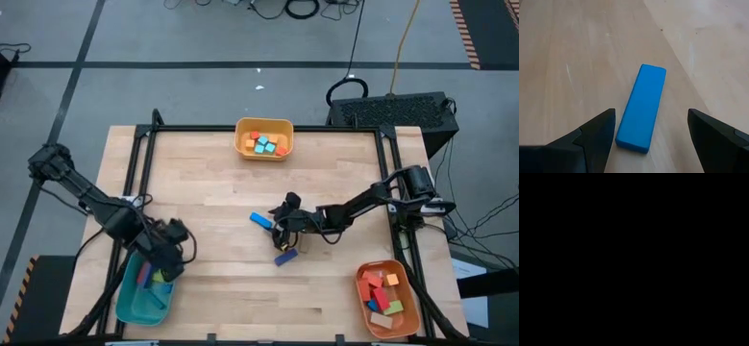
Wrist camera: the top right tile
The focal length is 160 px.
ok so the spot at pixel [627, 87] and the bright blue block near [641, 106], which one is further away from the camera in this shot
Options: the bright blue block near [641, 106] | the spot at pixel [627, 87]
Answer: the spot at pixel [627, 87]
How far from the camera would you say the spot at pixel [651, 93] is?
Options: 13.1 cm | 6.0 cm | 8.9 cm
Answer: 13.1 cm
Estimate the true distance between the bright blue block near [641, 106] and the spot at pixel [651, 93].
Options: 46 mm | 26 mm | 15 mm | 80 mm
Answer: 15 mm
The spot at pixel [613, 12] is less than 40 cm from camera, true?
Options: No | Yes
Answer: Yes
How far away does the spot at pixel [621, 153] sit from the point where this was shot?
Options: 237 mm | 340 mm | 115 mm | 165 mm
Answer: 115 mm
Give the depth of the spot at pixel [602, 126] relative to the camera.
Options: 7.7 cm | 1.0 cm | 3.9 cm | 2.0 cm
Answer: 7.7 cm
